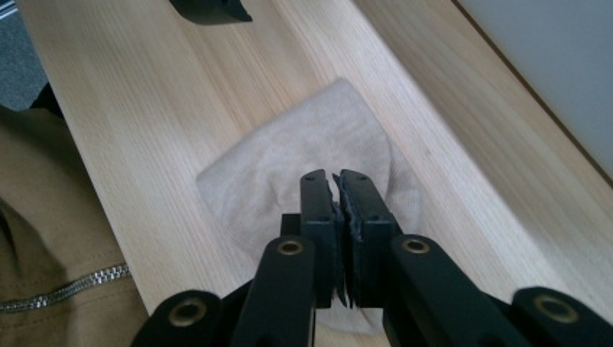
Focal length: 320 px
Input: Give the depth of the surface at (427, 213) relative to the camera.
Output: 15.2 centimeters
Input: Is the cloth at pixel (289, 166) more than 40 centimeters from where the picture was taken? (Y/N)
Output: N
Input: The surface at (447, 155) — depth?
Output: 15.6 centimeters
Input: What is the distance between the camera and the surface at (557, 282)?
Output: 14.1 centimeters
